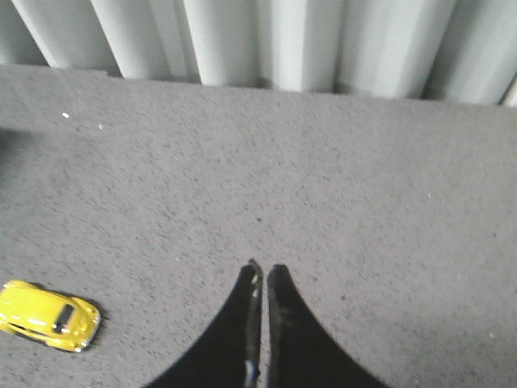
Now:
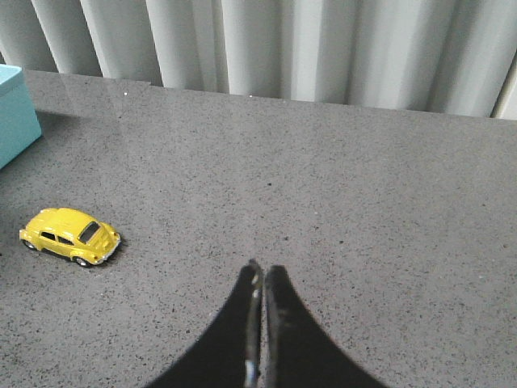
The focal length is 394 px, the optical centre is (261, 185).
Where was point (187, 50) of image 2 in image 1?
[146, 35]
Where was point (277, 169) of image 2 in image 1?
[266, 196]
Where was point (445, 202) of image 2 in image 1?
[451, 232]
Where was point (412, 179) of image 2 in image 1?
[415, 202]
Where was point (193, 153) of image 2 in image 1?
[169, 180]
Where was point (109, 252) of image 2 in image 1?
[90, 336]
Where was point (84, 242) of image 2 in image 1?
[60, 332]
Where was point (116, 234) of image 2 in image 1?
[94, 310]
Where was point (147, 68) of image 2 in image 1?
[98, 53]
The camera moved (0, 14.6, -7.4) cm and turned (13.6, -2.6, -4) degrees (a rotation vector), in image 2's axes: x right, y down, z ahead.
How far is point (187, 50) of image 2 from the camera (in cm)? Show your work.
In image 1: (146, 35)
Lens distortion: small
Without the rotation = (146, 35) rotated by (-13.6, 2.6, 4) degrees = (178, 130)
Disparity in y = 130 - 50 = 80 px
Pixels from centre = 130 - 185 = -55 px
Depth = (focal length × move down - pixels from centre × move ahead) / disparity = (394 × 14.6 - (-55) × (-7.4)) / 80 = (5752.4 - 407) / 80 = 5345.4 / 80 = 66.8 cm
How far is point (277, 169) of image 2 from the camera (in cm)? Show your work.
In image 1: (266, 196)
Lens distortion: small
Without the rotation = (266, 196) rotated by (-13.6, 2.6, 4) degrees = (280, 293)
Disparity in y = 293 - 169 = 124 px
Pixels from centre = 293 - 185 = 108 px
Depth = (focal length × move down - pixels from centre × move ahead) / disparity = (394 × 14.6 - 108 × (-7.4)) / 124 = (5752.4 - (-799.2)) / 124 = 6551.6 / 124 = 52.8 cm
